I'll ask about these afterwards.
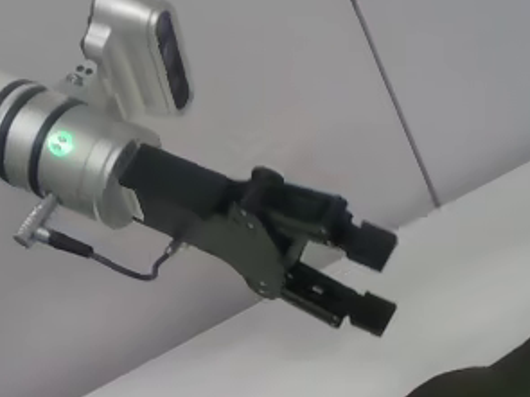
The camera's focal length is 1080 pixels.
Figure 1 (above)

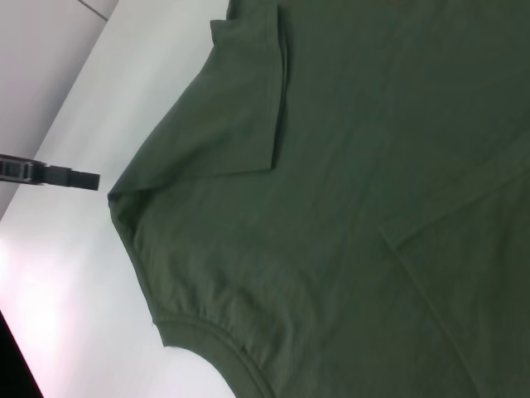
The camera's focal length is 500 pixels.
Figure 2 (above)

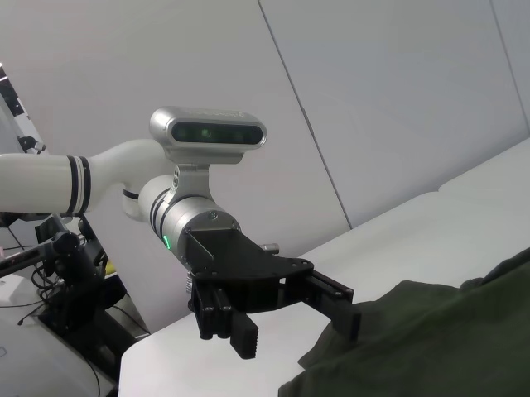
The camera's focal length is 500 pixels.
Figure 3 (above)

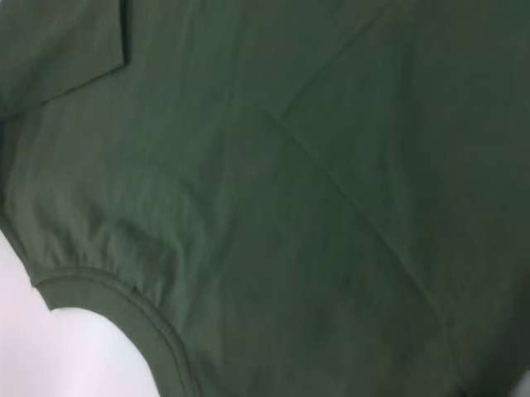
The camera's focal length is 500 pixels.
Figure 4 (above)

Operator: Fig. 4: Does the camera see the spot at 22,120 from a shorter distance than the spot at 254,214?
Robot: no
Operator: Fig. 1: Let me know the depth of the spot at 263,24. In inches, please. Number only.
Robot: 32.0
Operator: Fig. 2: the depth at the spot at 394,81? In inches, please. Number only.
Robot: 14.7
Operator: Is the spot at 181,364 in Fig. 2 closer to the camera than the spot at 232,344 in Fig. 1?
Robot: yes
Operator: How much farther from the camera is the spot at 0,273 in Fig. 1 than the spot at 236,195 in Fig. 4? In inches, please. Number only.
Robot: 22.3
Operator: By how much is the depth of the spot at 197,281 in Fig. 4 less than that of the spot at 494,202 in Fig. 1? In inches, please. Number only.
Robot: 21.7
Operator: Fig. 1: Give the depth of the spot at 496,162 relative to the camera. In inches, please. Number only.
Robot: 35.0
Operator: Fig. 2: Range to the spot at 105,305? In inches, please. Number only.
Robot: 20.9
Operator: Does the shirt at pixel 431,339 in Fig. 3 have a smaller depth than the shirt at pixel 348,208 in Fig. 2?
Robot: no
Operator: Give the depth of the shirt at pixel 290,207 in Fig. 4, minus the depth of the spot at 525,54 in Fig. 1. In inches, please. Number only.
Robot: -24.7
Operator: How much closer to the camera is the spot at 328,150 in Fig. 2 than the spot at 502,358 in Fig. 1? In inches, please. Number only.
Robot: 8.5
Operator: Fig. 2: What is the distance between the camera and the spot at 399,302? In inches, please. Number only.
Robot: 12.1
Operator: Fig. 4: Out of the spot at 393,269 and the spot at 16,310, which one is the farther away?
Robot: spot at 16,310
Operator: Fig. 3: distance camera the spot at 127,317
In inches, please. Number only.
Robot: 81.6
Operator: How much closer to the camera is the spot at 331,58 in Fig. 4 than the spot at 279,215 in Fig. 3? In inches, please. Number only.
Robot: 24.7
